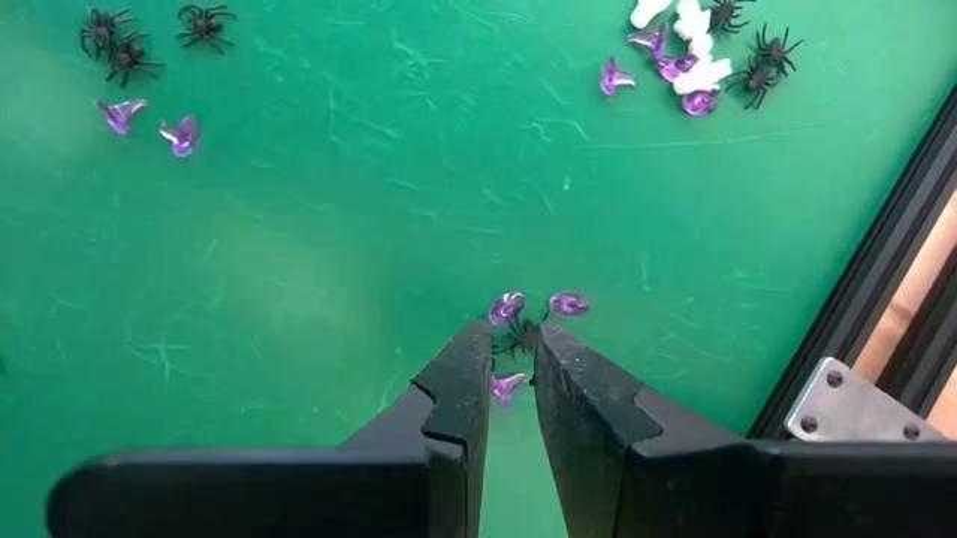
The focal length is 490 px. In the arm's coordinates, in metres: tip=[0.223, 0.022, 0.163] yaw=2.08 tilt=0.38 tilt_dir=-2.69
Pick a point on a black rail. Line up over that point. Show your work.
Black rail: at (882, 284)
Where the gripper would land: (484, 305)
Offset right in the image ≈ 0.243 m
Offset up in the image ≈ 0.013 m
Image right, in the arm's axes = (cos(yaw), sin(yaw)) = (cos(2.08), sin(2.08)) = (-0.487, 0.873)
Image up, in the arm's axes = (-sin(yaw), cos(yaw)) = (-0.873, -0.487)
Move = offset right * image right + offset up * image up = 0.243 * (-0.487, 0.873) + 0.013 * (-0.873, -0.487) = (-0.130, 0.206) m
Target = tip + move = (0.223, 0.022) + (-0.130, 0.206) = (0.093, 0.228) m
Length of the move = sqrt((-0.130)^2 + 0.206^2) = 0.244 m
Lined up already (within 0.02 m)? 0.244 >= 0.02, so no
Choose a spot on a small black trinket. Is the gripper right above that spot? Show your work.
Small black trinket: at (519, 336)
Where the gripper would land: (484, 305)
Offset right in the image ≈ 0.022 m
Offset up in the image ≈ -0.019 m
Image right, in the arm's axes = (cos(yaw), sin(yaw)) = (cos(2.08), sin(2.08)) = (-0.487, 0.873)
Image up, in the arm's axes = (-sin(yaw), cos(yaw)) = (-0.873, -0.487)
Move = offset right * image right + offset up * image up = 0.022 * (-0.487, 0.873) + (-0.019) * (-0.873, -0.487) = (0.006, 0.028) m
Target = tip + move = (0.223, 0.022) + (0.006, 0.028) = (0.229, 0.050) m
Length of the move = sqrt(0.006^2 + 0.028^2) = 0.029 m
Lined up (within 0.02 m)? 0.029 >= 0.02, so no
